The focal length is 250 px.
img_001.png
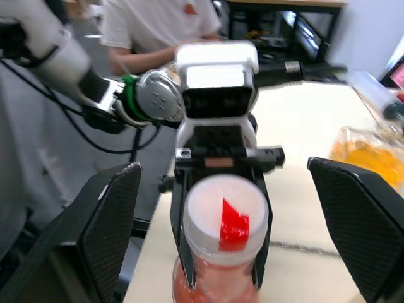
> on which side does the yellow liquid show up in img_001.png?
right
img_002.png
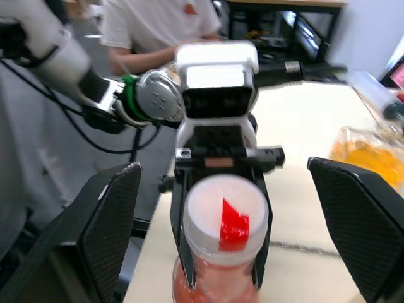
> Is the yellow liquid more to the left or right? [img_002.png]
right
